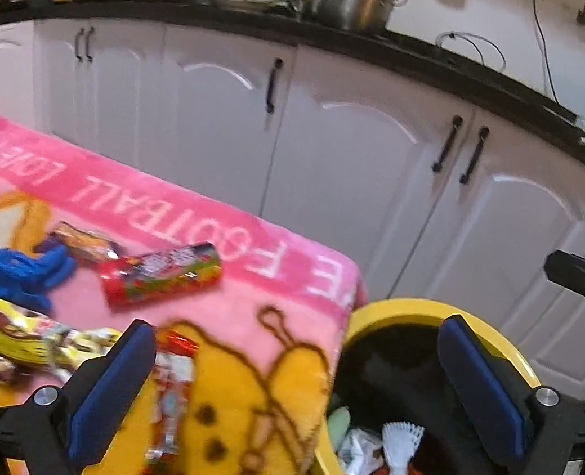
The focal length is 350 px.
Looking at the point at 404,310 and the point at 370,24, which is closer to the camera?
the point at 404,310

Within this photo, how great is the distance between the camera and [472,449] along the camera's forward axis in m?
0.342

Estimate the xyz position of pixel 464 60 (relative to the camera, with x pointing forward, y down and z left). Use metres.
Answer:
(0.877, -0.545, -0.532)

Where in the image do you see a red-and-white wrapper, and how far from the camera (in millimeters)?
(166, 407), 161 millimeters

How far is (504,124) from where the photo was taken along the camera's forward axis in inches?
21.83

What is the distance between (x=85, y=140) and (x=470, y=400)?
140.9cm

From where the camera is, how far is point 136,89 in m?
0.898

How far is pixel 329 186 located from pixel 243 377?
2.077ft

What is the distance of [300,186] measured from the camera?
0.825 m

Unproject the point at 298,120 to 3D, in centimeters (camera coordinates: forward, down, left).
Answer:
(74.4, -26.0, -1.4)

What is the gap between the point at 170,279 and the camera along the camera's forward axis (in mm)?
233

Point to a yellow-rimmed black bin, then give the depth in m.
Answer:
[411, 314], 0.357 m

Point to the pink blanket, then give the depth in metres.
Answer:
(236, 379), 0.205 metres

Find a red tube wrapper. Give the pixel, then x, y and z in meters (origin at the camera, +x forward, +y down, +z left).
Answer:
(160,274), at (0.229, 0.026, 0.092)

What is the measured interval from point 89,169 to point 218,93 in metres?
0.520

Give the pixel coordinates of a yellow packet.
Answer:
(28,334)

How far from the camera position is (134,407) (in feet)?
0.558

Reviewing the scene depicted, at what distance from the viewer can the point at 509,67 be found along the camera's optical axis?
89.1 cm

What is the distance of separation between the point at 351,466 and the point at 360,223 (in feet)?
1.777

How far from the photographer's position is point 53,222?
271 millimetres

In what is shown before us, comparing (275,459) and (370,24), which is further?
(370,24)
